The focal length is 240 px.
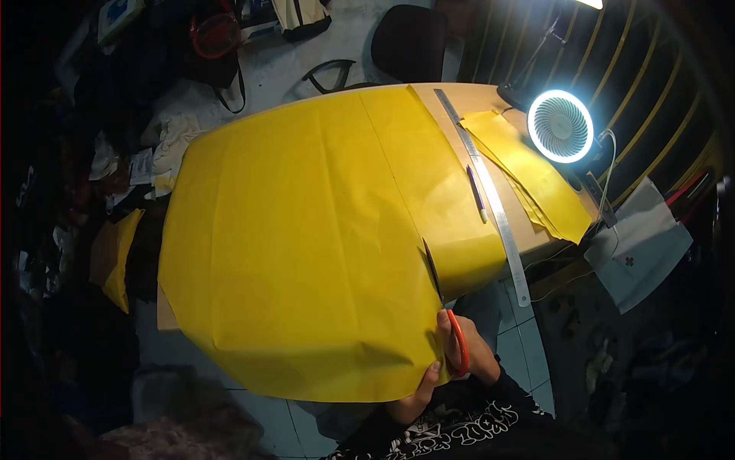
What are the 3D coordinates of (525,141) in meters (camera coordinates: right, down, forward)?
(0.404, -0.250, 0.488)

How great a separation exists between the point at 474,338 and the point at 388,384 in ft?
0.45

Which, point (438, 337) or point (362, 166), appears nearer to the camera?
point (438, 337)

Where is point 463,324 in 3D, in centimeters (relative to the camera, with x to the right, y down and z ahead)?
(12.8, 12.6, 30.1)

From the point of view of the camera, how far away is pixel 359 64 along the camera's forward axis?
3.483 ft

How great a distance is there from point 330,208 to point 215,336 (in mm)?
309

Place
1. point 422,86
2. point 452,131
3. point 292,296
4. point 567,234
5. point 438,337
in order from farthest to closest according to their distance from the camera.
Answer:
1. point 422,86
2. point 452,131
3. point 567,234
4. point 292,296
5. point 438,337

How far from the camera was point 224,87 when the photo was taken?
885mm

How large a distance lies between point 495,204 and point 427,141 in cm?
20.2

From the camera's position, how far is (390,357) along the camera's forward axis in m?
0.28

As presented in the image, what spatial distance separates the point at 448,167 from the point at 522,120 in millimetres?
357

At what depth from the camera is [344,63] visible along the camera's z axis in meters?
1.04

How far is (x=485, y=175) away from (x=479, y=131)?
0.481ft

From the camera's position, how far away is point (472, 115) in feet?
1.72

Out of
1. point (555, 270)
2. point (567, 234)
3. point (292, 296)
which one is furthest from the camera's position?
point (555, 270)

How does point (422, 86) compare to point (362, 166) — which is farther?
point (422, 86)

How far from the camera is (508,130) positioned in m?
0.50

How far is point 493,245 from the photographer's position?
1.221 feet

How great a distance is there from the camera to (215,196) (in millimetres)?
430

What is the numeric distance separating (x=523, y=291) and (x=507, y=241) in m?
0.10

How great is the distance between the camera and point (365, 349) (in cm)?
28.6

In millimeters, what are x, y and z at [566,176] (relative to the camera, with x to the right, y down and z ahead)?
(507, -158, 447)

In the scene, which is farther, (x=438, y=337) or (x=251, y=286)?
(x=251, y=286)
